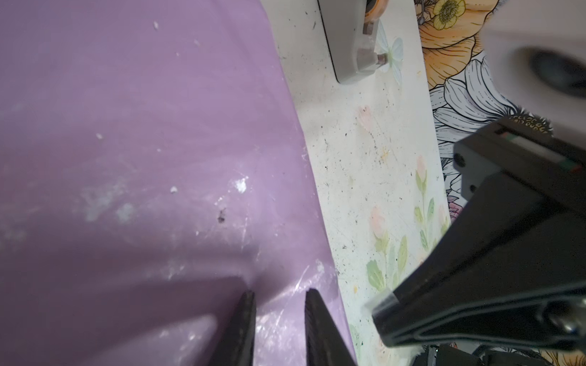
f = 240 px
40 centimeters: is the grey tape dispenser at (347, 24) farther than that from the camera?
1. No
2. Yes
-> 1. No
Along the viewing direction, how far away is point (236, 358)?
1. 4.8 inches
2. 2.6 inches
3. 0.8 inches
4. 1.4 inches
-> 2. 2.6 inches
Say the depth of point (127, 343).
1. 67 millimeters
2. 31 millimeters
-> 1. 67 millimeters
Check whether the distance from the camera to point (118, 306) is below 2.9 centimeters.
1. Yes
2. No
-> 2. No
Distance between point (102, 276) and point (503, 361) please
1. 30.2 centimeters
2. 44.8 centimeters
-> 2. 44.8 centimeters
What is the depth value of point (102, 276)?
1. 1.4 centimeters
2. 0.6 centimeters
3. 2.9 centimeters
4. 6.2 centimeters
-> 4. 6.2 centimeters
